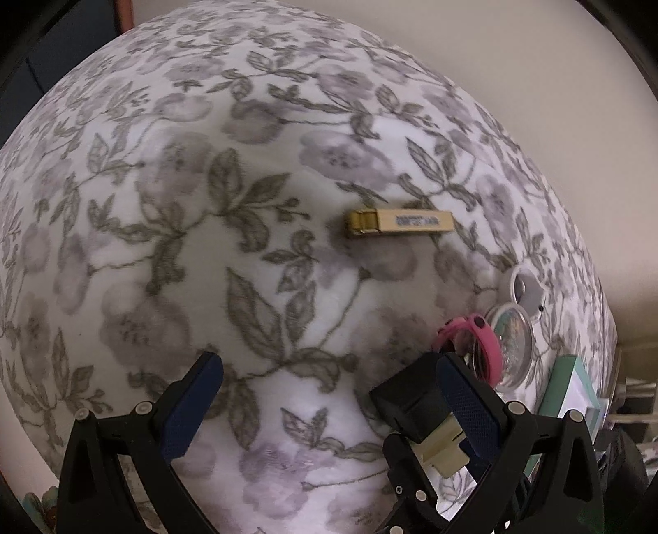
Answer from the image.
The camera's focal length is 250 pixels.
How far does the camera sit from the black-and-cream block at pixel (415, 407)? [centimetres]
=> about 11.5 cm
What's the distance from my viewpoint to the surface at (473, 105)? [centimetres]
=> about 25.4 cm
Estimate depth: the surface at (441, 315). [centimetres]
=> about 17.4 cm
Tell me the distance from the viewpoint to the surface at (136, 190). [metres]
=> about 0.140 m
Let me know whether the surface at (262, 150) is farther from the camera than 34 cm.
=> no
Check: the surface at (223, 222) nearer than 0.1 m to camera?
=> no
